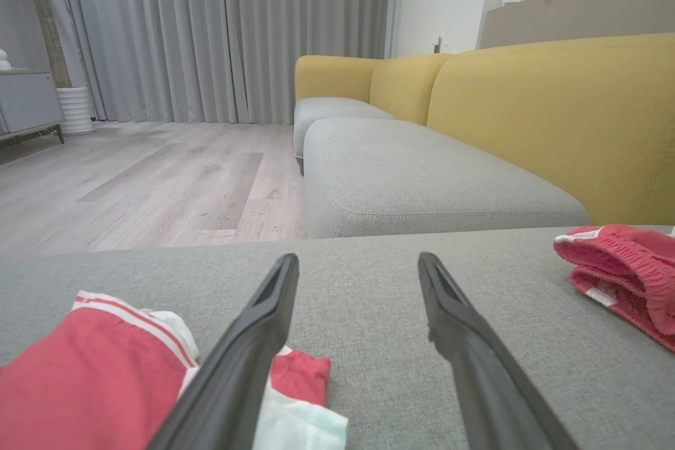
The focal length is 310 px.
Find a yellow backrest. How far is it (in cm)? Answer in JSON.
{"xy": [619, 114], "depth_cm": 59.5}
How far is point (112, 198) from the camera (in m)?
1.31
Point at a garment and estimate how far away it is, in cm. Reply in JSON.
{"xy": [674, 280], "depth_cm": 19.0}
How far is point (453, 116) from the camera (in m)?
1.26
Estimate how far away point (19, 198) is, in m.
1.25
